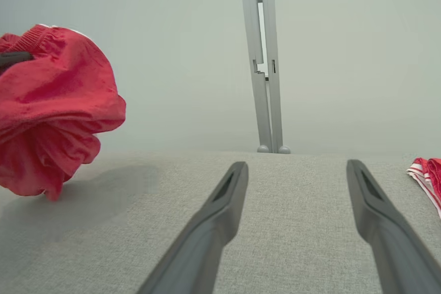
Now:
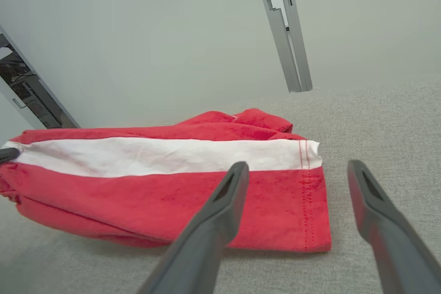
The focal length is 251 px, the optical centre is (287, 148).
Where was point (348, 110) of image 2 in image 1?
[311, 183]
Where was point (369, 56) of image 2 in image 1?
[336, 127]
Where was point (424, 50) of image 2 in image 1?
[382, 131]
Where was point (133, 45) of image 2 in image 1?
[115, 74]
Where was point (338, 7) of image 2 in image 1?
[315, 82]
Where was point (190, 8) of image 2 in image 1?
[181, 54]
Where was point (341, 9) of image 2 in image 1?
[316, 85]
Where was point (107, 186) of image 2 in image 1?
moved
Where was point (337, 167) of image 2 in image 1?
[294, 241]
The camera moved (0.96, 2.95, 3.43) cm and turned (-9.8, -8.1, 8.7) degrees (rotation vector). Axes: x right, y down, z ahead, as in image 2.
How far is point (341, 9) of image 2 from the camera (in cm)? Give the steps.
Same point in image 1: (316, 85)
Lens distortion: small
Corrected for the turn = (316, 85) rotated by (9.8, 8.1, -8.7) degrees = (341, 28)
Parallax in y = 28 - 9 = 19 px
Pixels from centre = 28 - 148 = -120 px
Depth = (focal length * move down - pixels from centre * move ahead) / parallax = (251 * 2.95 - (-120) * 3.43) / 19 = (740.45 - (-411.6)) / 19 = 1152.05 / 19 = 60.6 cm
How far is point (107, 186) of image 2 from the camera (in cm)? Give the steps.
Same point in image 1: it moved, so can't triangulate
Estimated depth: about 21.7 cm
